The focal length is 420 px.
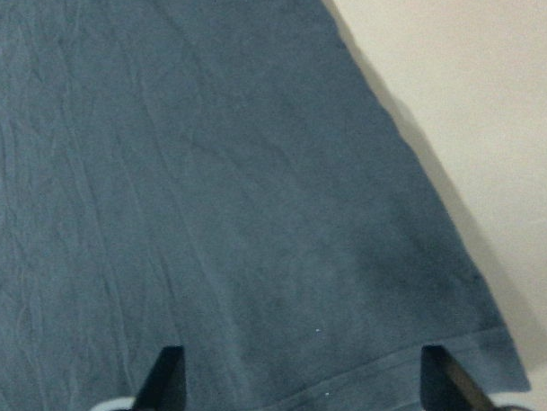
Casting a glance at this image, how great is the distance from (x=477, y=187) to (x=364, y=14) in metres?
0.110

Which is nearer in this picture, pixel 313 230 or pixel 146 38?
pixel 313 230

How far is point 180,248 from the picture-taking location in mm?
254

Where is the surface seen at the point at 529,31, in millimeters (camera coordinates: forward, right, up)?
(180, 111, 75)

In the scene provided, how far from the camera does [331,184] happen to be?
8.37 inches

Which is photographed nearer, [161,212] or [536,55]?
[536,55]

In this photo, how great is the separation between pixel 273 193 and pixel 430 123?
0.087 m

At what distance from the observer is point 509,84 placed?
0.593 feet

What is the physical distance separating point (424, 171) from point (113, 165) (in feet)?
0.684

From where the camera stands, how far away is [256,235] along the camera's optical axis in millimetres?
228

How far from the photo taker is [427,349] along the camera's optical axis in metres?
0.135

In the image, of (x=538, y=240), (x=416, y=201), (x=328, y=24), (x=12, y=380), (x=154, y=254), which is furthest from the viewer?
(x=12, y=380)

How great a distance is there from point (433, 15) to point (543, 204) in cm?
10.2

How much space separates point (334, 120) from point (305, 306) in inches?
3.81

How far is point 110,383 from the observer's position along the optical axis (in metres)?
0.266

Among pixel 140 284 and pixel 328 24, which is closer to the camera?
pixel 328 24

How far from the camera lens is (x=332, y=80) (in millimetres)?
222

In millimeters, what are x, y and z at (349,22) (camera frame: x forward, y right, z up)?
(226, 42, 99)

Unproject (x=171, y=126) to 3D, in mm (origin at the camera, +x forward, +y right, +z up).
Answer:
(273, -67, 52)

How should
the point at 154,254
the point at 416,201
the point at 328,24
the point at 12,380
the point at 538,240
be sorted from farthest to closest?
the point at 12,380 → the point at 154,254 → the point at 328,24 → the point at 416,201 → the point at 538,240

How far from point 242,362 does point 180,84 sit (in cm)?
17.8

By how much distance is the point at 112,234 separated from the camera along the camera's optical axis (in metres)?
0.284

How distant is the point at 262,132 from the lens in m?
0.238
